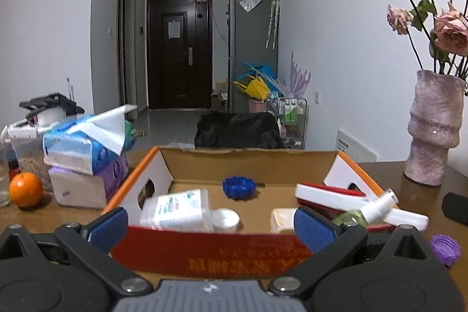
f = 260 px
In the frame, the tissue pack located at (74, 189) relative to the blue ridged bottle cap located at (237, 188) is on the left.
The horizontal direction the black bag located at (219, 130) must move in the image to reach the tissue pack located at (74, 189) is left.
Horizontally in the image, the plastic container located at (182, 211) is, relative to the tissue pack located at (74, 189), to the right.
